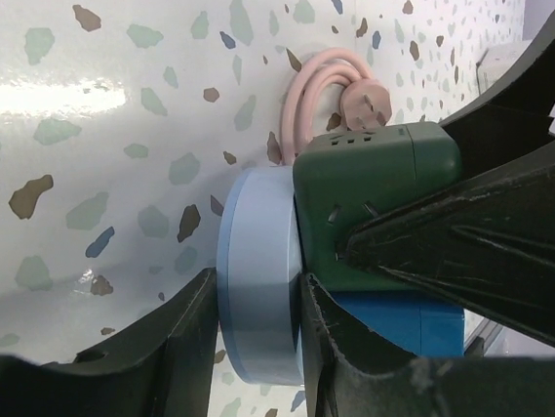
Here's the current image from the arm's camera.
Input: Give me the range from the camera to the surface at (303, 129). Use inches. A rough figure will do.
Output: I'd estimate 10 in.
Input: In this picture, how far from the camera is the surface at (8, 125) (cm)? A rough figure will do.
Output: It's roughly 14 cm from the lens.
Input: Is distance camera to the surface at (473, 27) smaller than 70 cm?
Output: yep
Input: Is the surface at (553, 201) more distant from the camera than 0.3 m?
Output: nope
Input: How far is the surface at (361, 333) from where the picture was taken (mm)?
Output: Approximately 85 mm.
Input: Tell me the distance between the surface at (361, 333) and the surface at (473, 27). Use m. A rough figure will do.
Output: Looks like 0.51 m.
